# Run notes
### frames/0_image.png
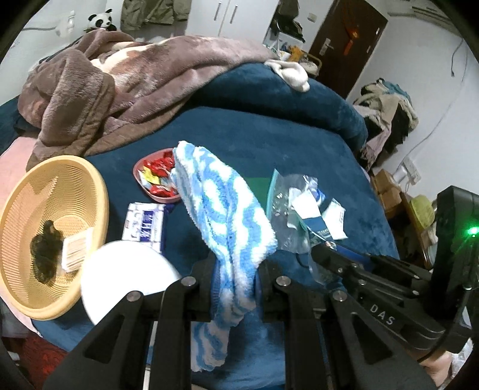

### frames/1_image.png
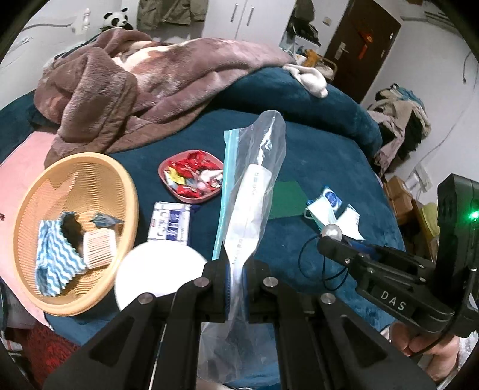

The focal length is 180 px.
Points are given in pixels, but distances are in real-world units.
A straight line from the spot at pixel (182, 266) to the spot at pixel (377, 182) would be 75.7 cm long.
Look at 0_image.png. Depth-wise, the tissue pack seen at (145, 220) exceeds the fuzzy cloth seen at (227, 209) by 17.7 cm.
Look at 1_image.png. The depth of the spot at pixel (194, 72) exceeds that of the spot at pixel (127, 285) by 33.4 cm.
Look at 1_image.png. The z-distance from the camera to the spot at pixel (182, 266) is 14.9 cm.
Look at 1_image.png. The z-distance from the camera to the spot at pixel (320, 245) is 16.0 cm.
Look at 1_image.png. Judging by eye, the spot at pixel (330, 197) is 41.6 cm from the camera.
